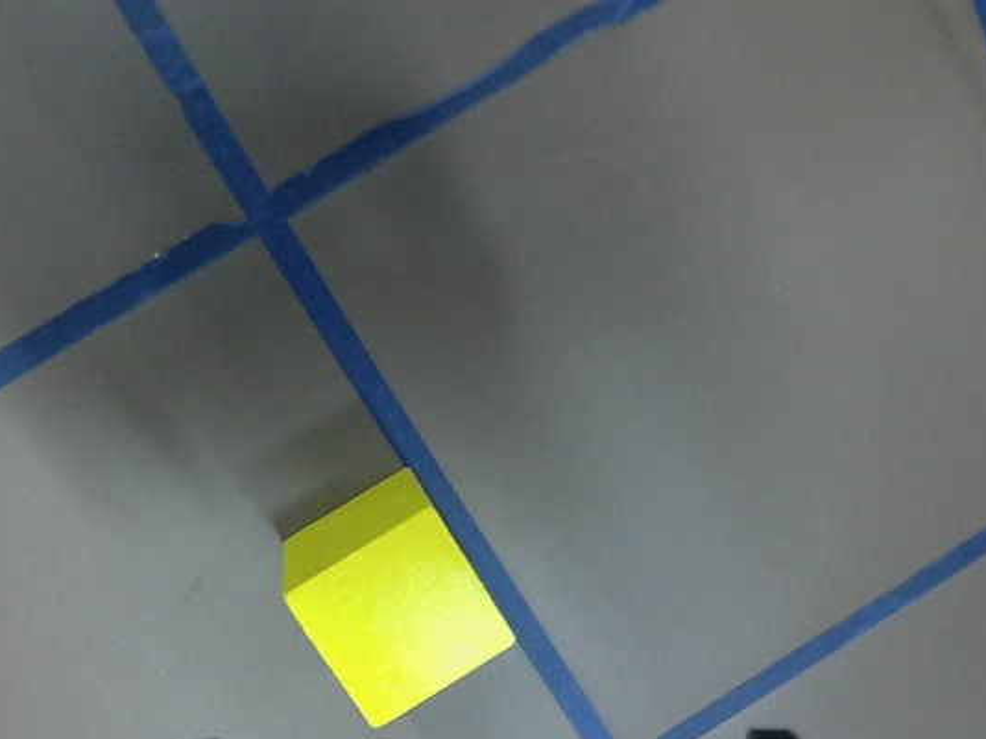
Prompt: Does the block fit in 2.4 centimeters of space side to side?
a) No b) Yes
Response: a

